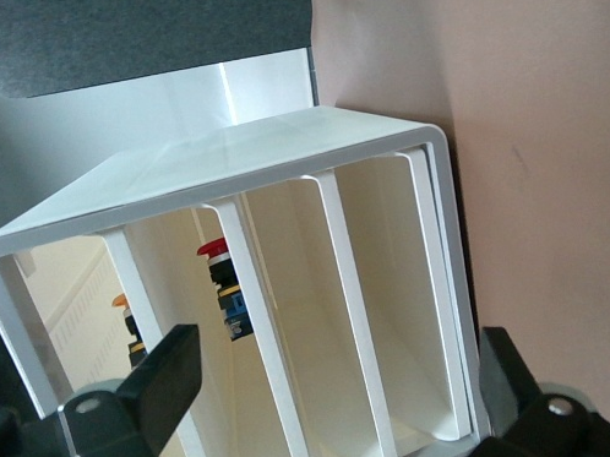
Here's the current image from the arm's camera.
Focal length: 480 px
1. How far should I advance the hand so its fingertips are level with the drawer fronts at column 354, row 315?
Measured along the approach axis, the fingertips are short of the drawer fronts at column 354, row 315 by 6.8 in.
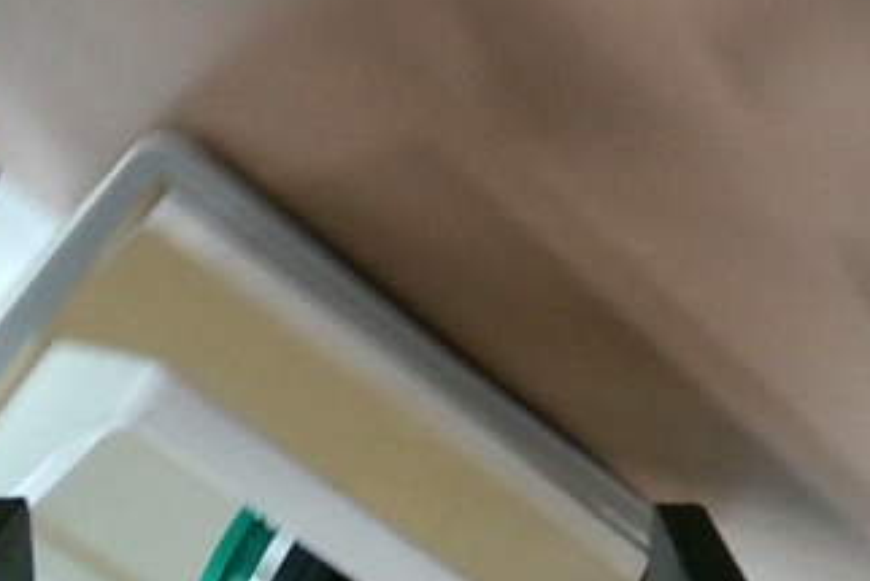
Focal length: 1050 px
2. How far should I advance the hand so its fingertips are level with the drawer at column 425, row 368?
Measured along the approach axis, the fingertips are short of the drawer at column 425, row 368 by 9.0 in.
